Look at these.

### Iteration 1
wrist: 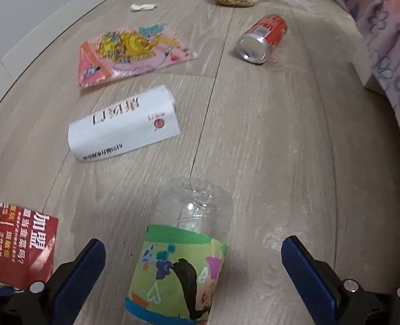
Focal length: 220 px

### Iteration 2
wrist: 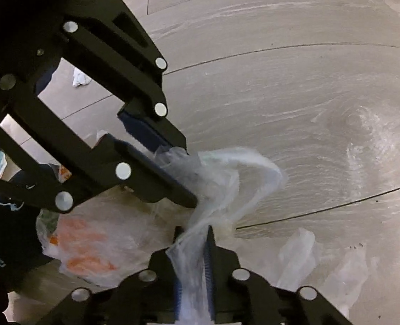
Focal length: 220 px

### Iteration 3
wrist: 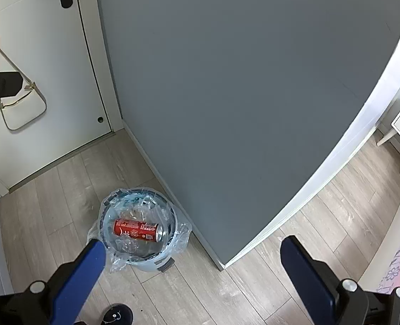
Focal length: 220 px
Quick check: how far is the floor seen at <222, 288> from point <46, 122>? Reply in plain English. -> As the crow flies, the floor seen at <222, 288> to point <46, 122> is 111.6 cm.
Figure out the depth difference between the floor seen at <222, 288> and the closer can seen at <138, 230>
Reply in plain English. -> Depth-wise, the floor seen at <222, 288> exceeds the can seen at <138, 230> by 19.5 cm.
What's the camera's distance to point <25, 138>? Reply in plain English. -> The camera sees point <25, 138> at a depth of 83.4 cm.
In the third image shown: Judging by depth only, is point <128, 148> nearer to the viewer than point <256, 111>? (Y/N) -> N
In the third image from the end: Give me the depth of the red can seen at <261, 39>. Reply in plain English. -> Along the camera's viewing axis, the red can seen at <261, 39> is 28.9 cm out.
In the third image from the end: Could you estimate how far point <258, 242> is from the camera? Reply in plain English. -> The distance from the camera to point <258, 242> is 19.2 cm.
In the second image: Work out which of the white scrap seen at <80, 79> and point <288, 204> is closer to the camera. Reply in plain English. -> Looking at the white scrap seen at <80, 79> and point <288, 204>, the camera sits closer to point <288, 204>.
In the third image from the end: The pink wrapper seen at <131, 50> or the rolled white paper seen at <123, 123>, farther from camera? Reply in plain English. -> Measured from the camera, the farther of the pink wrapper seen at <131, 50> and the rolled white paper seen at <123, 123> is the pink wrapper.
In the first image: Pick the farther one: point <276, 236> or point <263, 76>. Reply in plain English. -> Looking at point <276, 236> and point <263, 76>, the one further back is point <263, 76>.
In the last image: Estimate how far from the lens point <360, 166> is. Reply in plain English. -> Point <360, 166> is at a depth of 126.1 cm.
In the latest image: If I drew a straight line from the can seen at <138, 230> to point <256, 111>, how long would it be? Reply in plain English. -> The Euclidean distance from the can seen at <138, 230> to point <256, 111> measures 46.0 cm.
